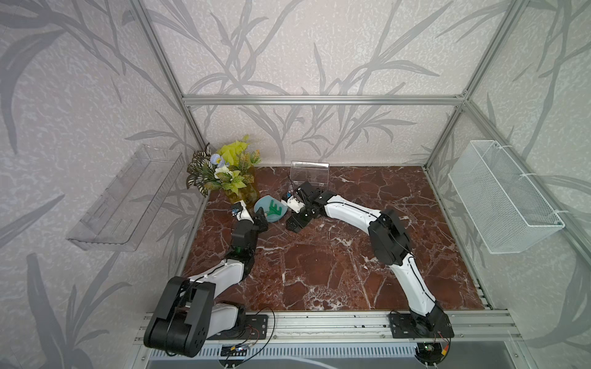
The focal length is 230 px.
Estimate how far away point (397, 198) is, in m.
1.10
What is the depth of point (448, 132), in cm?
107.3
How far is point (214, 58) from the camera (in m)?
0.85
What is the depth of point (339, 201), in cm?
70.5
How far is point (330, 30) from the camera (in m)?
0.79
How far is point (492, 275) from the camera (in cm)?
85.2
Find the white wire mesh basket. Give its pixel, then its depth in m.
(517, 221), 0.604 m
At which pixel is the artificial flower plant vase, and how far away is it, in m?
(230, 168), 0.908 m
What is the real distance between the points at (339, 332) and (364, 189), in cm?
63.0
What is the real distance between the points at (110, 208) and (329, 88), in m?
0.86
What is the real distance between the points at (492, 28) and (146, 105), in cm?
122.8
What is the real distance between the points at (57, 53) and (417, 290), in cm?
105.1
